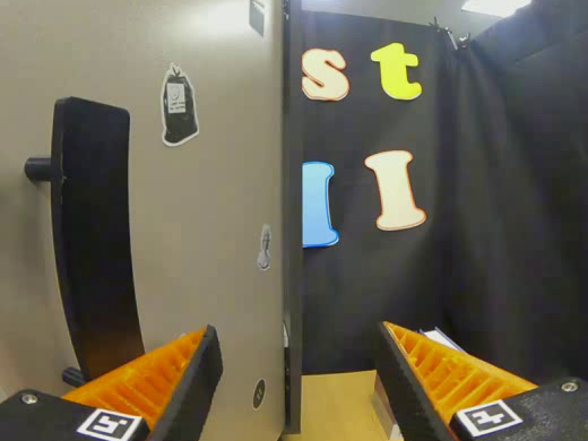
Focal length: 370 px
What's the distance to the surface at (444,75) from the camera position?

That's 132.0 centimeters.

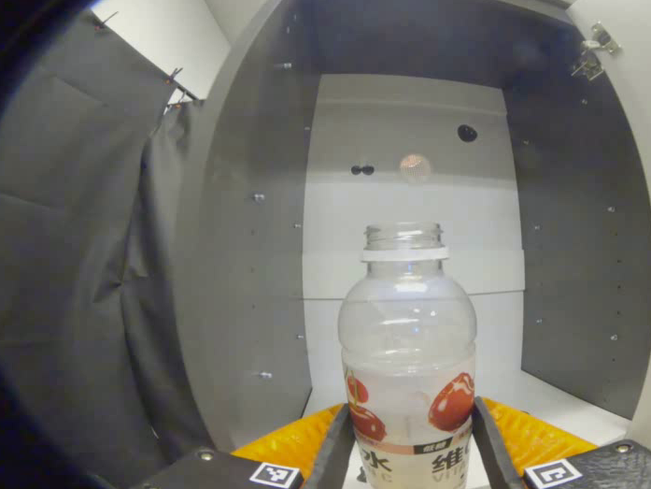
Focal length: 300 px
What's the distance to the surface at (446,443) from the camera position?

That's 9.9 centimeters.

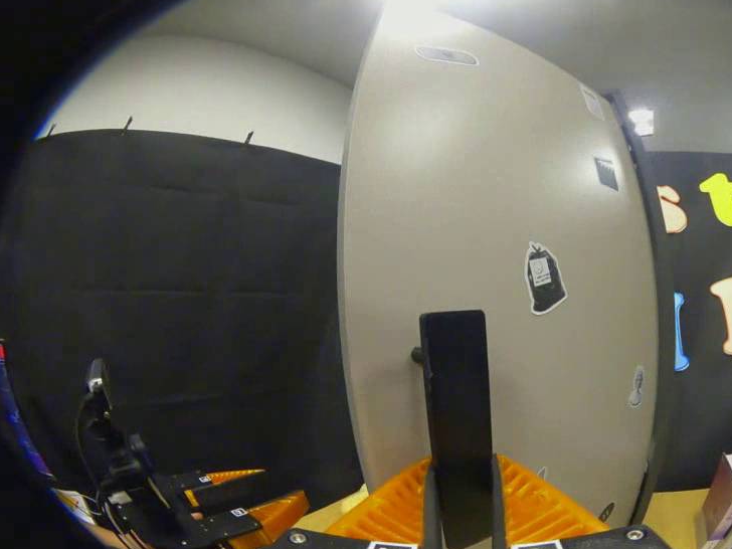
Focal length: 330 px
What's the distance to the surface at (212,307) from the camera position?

That's 95.3 centimeters.

